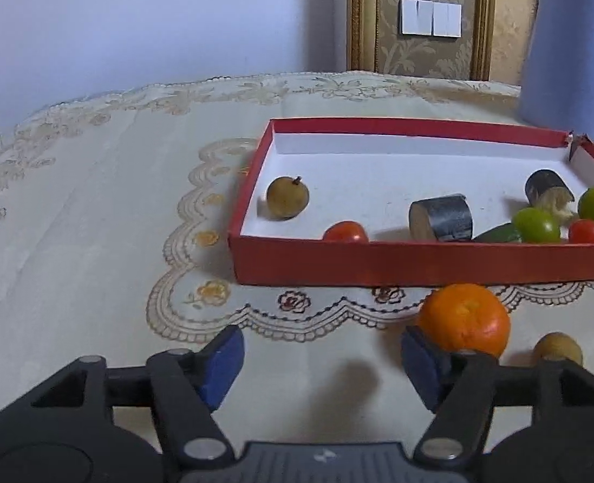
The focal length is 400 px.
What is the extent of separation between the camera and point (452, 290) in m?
0.170

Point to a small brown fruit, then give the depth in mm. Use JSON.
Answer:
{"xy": [559, 348], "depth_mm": 147}

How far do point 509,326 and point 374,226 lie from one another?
123mm

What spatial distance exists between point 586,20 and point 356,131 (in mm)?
339

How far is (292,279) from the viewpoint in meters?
0.216

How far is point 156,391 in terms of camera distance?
0.267ft

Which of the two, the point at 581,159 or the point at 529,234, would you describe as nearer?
the point at 529,234

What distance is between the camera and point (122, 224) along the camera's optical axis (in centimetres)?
28.3

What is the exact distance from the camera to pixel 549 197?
24.5cm

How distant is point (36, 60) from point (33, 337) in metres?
0.886

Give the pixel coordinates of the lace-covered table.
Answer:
(65, 229)

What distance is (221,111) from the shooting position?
19.20 inches

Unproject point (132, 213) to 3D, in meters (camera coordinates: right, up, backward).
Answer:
(-0.127, 0.021, -0.293)

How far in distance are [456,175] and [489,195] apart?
3.7 centimetres

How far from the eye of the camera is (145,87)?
633 mm

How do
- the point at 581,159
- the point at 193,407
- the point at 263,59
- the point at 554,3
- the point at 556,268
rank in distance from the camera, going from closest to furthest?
1. the point at 193,407
2. the point at 556,268
3. the point at 581,159
4. the point at 554,3
5. the point at 263,59

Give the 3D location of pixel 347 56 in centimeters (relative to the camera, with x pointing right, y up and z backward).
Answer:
(10.9, 41.9, -84.3)

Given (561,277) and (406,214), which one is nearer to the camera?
(561,277)

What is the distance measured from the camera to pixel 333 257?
20.4cm

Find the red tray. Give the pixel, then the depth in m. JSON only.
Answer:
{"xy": [444, 261], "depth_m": 0.202}
